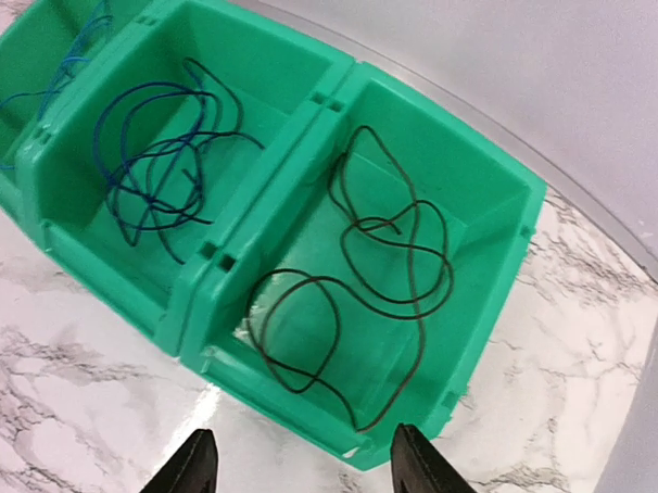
Find the left/right offset of the end green bin at x=257, y=255 relative to the tips of the gripper.
=> left by 0.020 metres
Report the depth value at the end green bin at x=257, y=255.
=> ~0.170 metres
